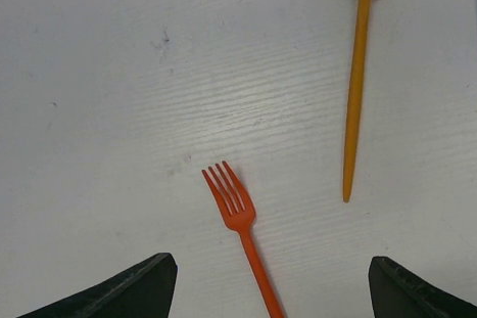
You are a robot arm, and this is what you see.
Which edge of the orange utensil at pixel (355, 89), left or right as the camera sees it, should a person grab to hold it at the end farthest from the gripper?
right
If someone viewed this photo upside down, would the red-orange fork at pixel (257, 278) look lower than the orange utensil at pixel (355, 89) to them?
no
In a Ken Burns effect going from the orange utensil at pixel (355, 89) to the red-orange fork at pixel (257, 278), does the view drift right or left?
left
If this image loads line by line from the bottom up, which of the red-orange fork at pixel (257, 278) or the orange utensil at pixel (355, 89) appears on screen first?
the red-orange fork
